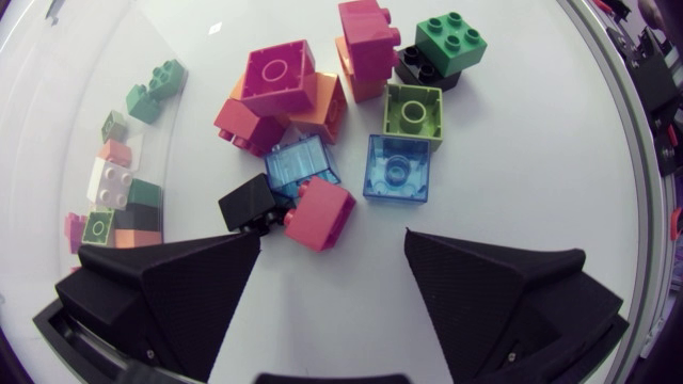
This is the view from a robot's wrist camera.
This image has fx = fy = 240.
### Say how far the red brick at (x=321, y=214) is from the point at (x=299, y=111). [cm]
5.4

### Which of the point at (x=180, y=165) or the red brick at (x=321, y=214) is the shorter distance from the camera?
red brick at (x=321, y=214)

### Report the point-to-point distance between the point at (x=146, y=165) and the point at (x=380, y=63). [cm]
18.0

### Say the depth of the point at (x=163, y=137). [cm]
17.0

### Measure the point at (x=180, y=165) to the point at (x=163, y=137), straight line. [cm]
3.2

